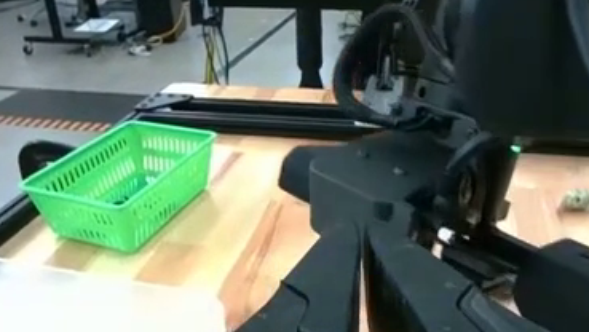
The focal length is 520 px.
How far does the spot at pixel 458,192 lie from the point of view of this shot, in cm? Approx. 20.3 cm.
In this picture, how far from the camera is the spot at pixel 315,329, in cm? Approx. 6.2 cm.
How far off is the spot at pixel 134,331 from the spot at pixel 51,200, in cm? Approx. 16.6 cm.
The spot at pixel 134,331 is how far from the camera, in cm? Approx. 32.9 cm.
